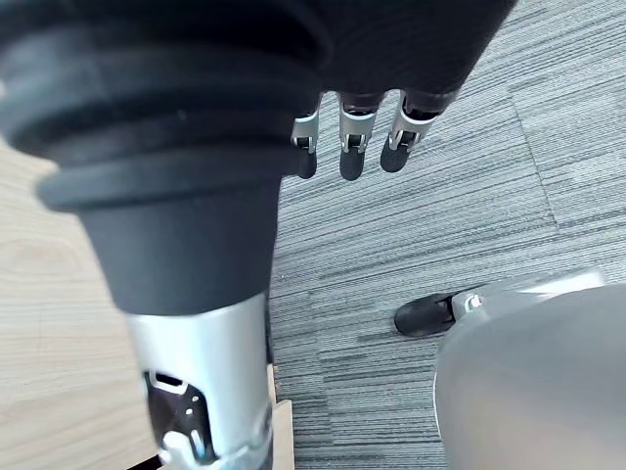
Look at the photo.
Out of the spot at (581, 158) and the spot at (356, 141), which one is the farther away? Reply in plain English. The spot at (581, 158) sits farther back.
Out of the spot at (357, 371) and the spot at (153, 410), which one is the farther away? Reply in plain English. The spot at (357, 371) sits farther back.
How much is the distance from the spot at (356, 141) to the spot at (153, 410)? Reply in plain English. Straight line: 0.159 m.
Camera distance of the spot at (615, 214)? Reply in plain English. The depth is 0.478 m.
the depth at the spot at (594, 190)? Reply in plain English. The spot at (594, 190) sits about 0.496 m away.
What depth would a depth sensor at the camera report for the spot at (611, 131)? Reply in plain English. It's roughly 0.498 m from the lens.
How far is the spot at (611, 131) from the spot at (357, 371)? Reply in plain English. Looks like 0.634 m.
